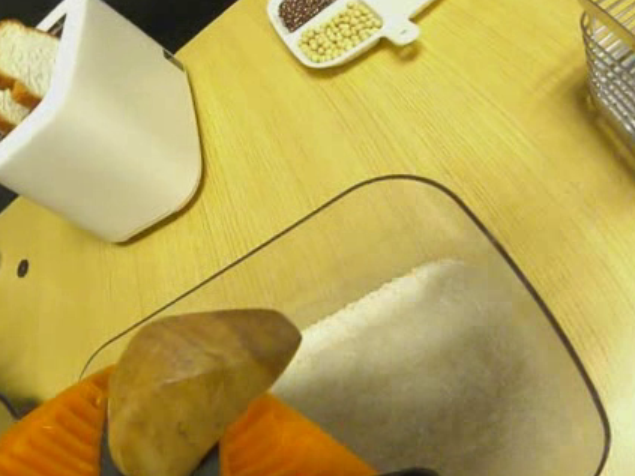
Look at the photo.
(1) Okay, the spot at pixel [494, 256] versus the spoon at [189, 386]: which one's closer to the camera?
Solution: the spoon at [189, 386]
(2) farther from camera: the white toaster at [92, 131] than the spot at pixel [131, 183]?
Solution: no
(3) I need to know: is the spot at pixel [440, 117] over 50 centimetres from the camera?
Solution: no
(4) Tell me how far into the scene the spot at pixel [470, 213] sits, measured from the camera. Report lengths in centimetres. Roughly is fine.
Solution: 27 centimetres
(5) I'm trying to tell which is farther from the camera, the spot at pixel [63, 475] or the spot at pixel [328, 376].
Solution: the spot at pixel [328, 376]
(6) How distant is the white toaster at [92, 131] from the spoon at [189, 386] (centimetres)? Roughly is fine.
Solution: 27 centimetres
